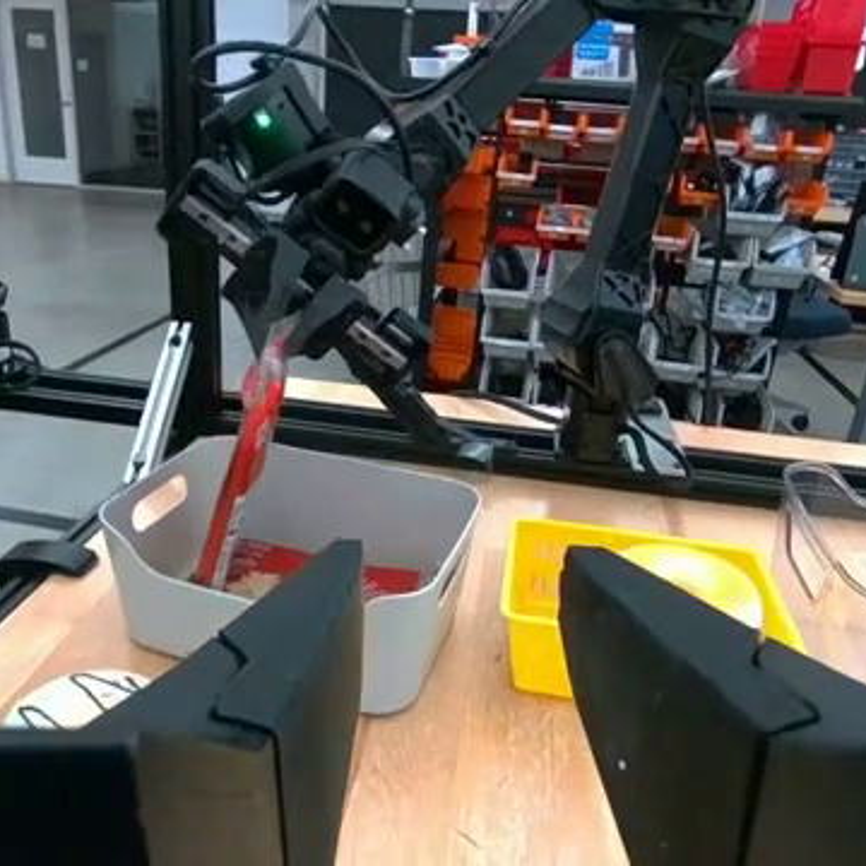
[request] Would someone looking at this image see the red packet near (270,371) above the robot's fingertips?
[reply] yes
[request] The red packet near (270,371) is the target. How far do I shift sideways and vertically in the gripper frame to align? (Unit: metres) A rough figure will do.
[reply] left: 0.07 metres, down: 0.06 metres
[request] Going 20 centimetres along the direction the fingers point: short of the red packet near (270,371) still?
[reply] yes
